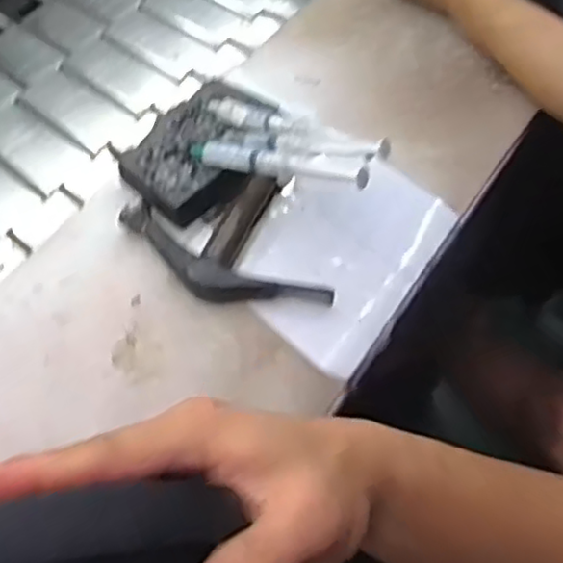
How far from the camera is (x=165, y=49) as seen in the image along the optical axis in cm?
70.2

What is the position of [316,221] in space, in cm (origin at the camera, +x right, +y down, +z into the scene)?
(2.6, -5.0, 53.0)

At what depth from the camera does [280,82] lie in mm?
601

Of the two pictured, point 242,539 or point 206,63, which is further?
point 206,63

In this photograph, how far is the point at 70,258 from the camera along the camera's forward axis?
51.2 centimetres

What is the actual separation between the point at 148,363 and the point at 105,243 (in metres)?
0.104

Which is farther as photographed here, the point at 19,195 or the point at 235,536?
the point at 19,195

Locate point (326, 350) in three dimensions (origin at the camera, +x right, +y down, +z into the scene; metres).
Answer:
(0.030, 0.045, 0.488)

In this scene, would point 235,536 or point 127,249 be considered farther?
point 127,249

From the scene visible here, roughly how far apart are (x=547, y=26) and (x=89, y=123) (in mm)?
447

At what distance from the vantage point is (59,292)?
499 millimetres

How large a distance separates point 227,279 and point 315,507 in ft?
0.786

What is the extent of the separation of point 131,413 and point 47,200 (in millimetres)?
243

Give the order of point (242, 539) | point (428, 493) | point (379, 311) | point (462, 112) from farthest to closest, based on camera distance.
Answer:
point (462, 112) > point (379, 311) > point (428, 493) > point (242, 539)

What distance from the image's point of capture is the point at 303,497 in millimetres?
271

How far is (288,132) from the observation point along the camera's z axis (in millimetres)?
492

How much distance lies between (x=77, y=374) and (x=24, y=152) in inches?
10.75

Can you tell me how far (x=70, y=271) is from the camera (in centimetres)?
50.6

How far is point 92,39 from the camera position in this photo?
0.707 meters

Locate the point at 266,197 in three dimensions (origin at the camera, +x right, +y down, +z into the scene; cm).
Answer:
(-1.4, -7.0, 53.4)

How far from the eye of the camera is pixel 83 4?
2.375ft

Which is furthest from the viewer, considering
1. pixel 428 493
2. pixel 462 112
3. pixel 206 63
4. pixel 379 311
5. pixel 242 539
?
pixel 206 63

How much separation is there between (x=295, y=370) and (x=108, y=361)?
13.2 centimetres
